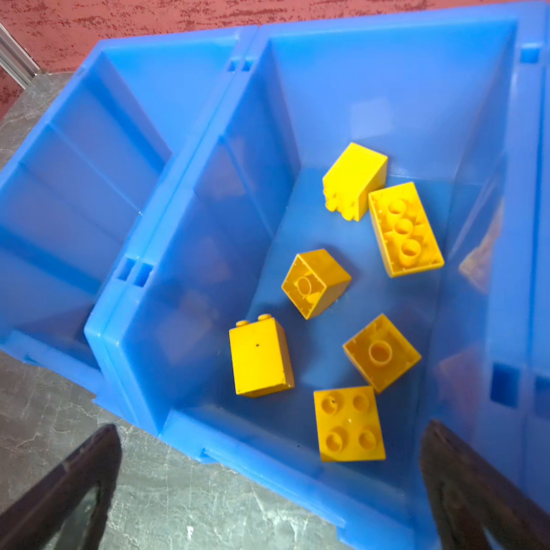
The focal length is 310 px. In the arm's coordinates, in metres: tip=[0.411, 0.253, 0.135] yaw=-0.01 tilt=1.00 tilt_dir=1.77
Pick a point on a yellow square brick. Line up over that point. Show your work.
Yellow square brick: at (346, 413)
Where the gripper would land: (319, 445)
Gap right in the picture ≈ 0.021 m
Gap up in the picture ≈ 0.014 m
Picture right, in the arm's axes = (cos(yaw), sin(yaw)) = (cos(-0.01), sin(-0.01)) = (1.000, -0.010)
Picture up, in the arm's axes = (-sin(yaw), cos(yaw)) = (0.010, 1.000)
Move = gap right × picture right + gap up × picture up = 0.021 × (1.000, -0.010) + 0.014 × (0.010, 1.000) = (0.021, 0.014) m
Target = tip + move = (0.411, 0.253) + (0.021, 0.014) = (0.432, 0.267) m
Distance to move = √(0.021² + 0.014²) = 0.025 m
Lined up before moving (within 0.02 m)? 0.025 ≥ 0.02, so no
